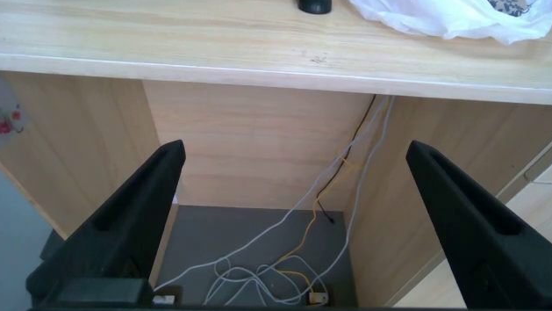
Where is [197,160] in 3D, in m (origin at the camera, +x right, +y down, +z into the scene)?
(-0.297, 0.020, 1.092)

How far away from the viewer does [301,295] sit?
1060mm

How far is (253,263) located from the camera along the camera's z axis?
3.674 feet

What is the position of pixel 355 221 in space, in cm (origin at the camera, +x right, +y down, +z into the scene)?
(30.9, 26.0, 112.1)

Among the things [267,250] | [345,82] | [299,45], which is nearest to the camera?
[345,82]

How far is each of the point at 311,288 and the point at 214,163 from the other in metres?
0.598

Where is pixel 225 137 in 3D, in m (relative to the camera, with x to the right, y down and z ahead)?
(-0.179, -0.061, 1.007)

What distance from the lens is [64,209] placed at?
0.578 metres

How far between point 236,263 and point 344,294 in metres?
0.427

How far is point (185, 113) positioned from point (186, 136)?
3.91 inches

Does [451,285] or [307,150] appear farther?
[307,150]

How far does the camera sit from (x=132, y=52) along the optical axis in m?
0.326

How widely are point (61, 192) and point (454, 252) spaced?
0.671m

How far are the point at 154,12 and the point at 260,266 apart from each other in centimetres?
96.0

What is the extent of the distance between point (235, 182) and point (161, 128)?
357 mm

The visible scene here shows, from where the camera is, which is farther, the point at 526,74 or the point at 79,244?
the point at 526,74

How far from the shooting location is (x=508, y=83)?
13.04 inches

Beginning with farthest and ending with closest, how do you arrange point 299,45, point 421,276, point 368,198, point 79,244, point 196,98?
1. point 368,198
2. point 196,98
3. point 421,276
4. point 299,45
5. point 79,244

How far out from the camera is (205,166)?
1114 mm

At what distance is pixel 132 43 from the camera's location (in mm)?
341

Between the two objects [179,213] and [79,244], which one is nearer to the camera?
[79,244]

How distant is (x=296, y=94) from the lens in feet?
2.905

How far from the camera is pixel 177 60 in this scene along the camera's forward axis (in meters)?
0.320
